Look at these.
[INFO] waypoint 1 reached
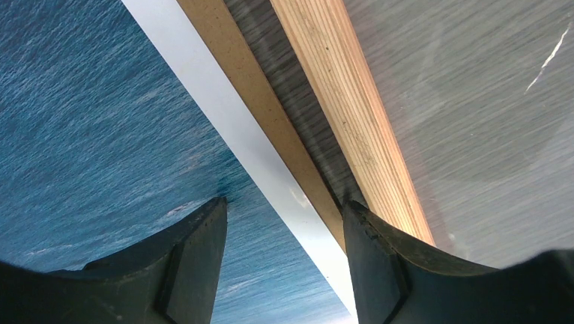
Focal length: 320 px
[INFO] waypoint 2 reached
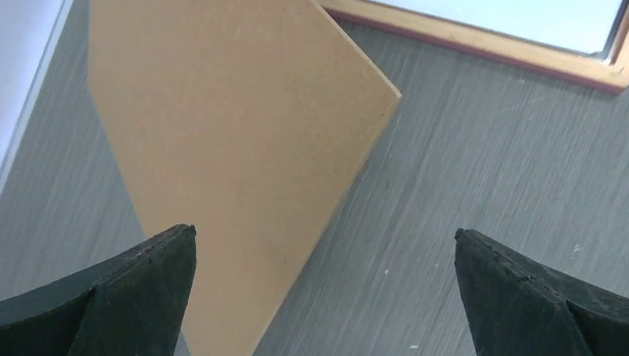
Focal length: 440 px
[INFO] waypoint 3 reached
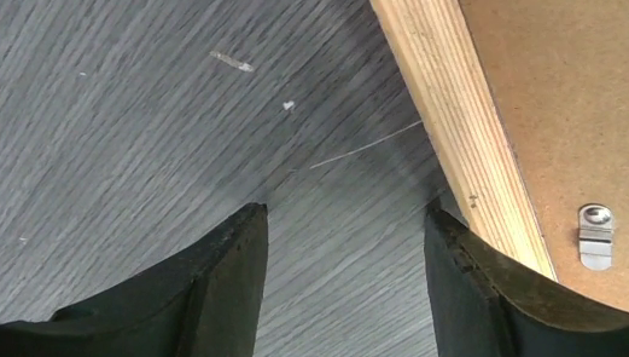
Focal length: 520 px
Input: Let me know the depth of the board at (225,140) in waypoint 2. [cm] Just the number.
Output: 23.9
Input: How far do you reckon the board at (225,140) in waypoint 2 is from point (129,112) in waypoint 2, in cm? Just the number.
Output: 16.6
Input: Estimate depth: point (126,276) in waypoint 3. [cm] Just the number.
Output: 18.0
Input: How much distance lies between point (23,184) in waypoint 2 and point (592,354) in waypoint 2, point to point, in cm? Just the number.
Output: 63.3
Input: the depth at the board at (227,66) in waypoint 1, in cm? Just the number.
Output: 12.3
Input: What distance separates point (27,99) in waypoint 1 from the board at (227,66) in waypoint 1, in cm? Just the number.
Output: 8.5
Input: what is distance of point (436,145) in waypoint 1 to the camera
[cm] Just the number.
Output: 13.6
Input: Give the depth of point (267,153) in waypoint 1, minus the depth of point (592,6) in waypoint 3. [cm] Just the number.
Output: 3.1
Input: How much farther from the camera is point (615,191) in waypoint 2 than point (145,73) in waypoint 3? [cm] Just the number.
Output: 20.6
